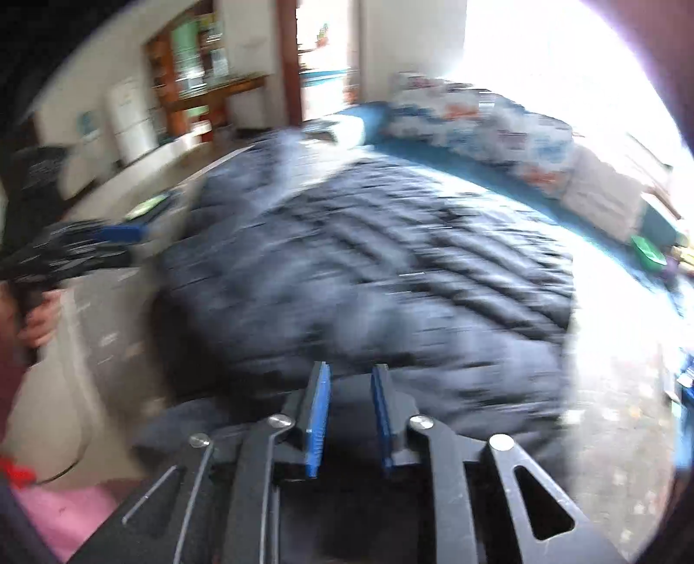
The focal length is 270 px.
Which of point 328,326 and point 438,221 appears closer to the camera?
point 328,326

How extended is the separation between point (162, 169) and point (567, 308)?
10.649 ft

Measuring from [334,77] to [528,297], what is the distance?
10.501ft

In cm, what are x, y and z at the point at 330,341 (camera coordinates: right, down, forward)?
(-1.5, 3.4, 21.4)

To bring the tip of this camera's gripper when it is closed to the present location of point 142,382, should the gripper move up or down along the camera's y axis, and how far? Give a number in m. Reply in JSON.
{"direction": "down", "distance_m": 0.065}

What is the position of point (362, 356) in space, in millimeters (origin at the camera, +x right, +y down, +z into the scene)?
(10, 45, 210)

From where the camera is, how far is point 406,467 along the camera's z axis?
0.061 metres

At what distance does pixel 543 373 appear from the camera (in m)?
0.194

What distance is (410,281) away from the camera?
10.59 inches

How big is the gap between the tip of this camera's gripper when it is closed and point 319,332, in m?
0.093

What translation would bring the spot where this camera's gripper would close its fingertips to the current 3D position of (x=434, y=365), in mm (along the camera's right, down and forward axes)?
(69, 18, 79)

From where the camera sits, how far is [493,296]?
252 mm

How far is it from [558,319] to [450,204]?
0.223m

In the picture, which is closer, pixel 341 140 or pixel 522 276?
pixel 522 276

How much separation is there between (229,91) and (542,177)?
7.396 feet

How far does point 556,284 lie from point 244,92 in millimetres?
2721

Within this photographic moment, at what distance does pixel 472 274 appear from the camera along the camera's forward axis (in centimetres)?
27.2

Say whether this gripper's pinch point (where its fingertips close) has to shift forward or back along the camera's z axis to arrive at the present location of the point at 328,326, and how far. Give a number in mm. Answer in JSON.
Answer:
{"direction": "forward", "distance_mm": 93}

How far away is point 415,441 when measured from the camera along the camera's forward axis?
6.9cm

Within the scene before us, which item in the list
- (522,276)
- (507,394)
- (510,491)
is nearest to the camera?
(510,491)

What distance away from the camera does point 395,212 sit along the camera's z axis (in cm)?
33.4

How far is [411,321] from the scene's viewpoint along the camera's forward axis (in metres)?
0.237

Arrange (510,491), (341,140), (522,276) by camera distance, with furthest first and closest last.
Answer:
(341,140)
(522,276)
(510,491)

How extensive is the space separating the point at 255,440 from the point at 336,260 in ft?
0.733

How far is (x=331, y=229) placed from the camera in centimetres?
30.4

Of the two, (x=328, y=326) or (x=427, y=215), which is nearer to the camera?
(x=328, y=326)

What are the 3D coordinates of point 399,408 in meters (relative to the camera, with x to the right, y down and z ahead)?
(0.016, 0.036, 0.082)
